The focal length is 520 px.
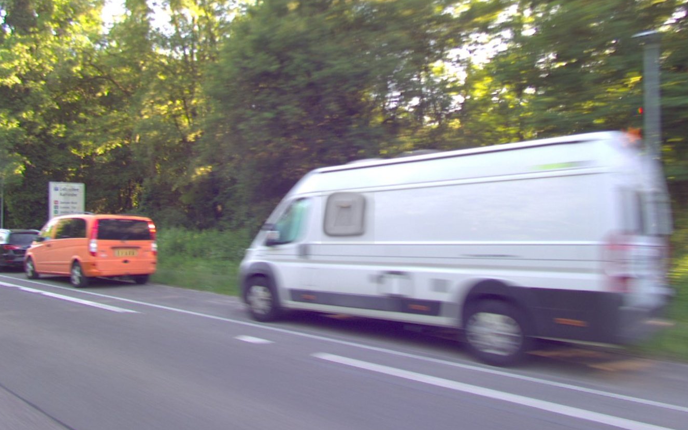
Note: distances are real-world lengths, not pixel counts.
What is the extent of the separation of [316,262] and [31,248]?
1144 cm

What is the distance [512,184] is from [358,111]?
10578 millimetres

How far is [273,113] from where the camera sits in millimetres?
15633

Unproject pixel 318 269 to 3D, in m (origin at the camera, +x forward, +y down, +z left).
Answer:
(7.52, 0.77, 0.37)

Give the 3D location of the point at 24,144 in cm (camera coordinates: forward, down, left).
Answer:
(3543, -471, 2209)

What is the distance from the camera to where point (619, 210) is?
505 centimetres

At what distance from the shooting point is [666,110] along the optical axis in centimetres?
1106

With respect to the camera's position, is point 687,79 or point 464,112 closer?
point 687,79

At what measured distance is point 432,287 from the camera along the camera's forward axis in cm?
622

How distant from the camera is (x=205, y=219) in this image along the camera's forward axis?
3396 cm

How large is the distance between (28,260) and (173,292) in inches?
218

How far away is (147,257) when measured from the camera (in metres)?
13.7

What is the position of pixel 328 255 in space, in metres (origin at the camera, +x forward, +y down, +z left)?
(7.42, 0.56, 0.22)

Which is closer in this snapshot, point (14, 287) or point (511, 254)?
point (511, 254)

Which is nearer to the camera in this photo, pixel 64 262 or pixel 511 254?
pixel 511 254

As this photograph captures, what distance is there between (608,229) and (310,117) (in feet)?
36.8

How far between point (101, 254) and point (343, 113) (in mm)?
8302

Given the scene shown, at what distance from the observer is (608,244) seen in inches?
199

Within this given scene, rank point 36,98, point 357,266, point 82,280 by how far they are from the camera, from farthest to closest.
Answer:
point 36,98 → point 82,280 → point 357,266

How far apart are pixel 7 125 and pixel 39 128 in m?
2.07

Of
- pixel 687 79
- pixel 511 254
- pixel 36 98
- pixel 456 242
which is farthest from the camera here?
pixel 36 98

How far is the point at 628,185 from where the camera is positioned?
5082mm

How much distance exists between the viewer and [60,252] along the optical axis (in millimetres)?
13474
